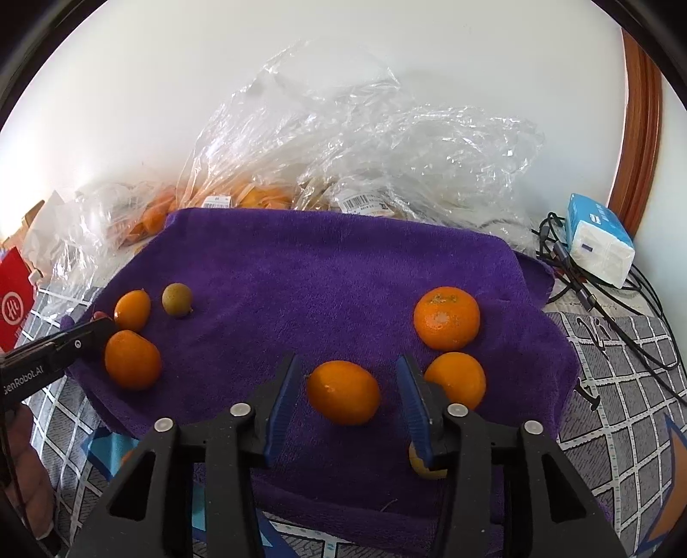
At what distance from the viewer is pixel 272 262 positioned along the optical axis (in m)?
0.23

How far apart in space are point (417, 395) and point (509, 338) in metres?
0.09

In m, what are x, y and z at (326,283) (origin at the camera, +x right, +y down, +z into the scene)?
(-0.018, -0.007, 0.204)

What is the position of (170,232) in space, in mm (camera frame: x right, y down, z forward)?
(-186, -63, 226)

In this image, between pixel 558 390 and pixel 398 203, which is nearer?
pixel 558 390

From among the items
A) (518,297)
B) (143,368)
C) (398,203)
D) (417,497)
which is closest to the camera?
(417,497)

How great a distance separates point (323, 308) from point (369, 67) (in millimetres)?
297

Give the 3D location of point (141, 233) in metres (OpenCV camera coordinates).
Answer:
(-0.302, -0.086, 0.291)

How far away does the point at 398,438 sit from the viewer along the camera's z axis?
11.8cm

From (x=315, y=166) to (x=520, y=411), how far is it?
303 mm

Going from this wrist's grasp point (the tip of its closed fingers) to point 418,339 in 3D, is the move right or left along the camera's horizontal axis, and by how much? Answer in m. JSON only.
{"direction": "right", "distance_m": 0.044}

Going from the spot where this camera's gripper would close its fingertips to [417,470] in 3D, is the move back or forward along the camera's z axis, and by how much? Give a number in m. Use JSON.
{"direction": "back", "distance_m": 0.033}

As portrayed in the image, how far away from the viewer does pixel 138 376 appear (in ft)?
0.39

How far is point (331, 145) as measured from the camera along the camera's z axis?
0.28 meters

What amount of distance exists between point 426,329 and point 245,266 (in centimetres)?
16.2

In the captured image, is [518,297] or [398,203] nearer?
[518,297]

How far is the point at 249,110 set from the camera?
24.1 centimetres

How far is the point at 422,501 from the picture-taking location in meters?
0.09

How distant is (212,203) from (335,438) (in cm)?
28.7

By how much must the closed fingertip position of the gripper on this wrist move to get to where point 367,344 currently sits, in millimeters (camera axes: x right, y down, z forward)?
(10, -4, 33)

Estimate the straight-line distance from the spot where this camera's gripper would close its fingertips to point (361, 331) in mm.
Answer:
43

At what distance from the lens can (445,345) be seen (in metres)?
0.14

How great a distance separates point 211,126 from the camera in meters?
0.26

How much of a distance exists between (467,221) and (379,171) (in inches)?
4.25

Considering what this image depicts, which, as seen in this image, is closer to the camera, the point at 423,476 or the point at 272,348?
the point at 423,476

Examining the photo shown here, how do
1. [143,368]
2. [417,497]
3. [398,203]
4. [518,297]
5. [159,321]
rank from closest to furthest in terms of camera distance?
[417,497] < [143,368] < [518,297] < [159,321] < [398,203]

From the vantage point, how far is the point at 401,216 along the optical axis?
9.21 inches
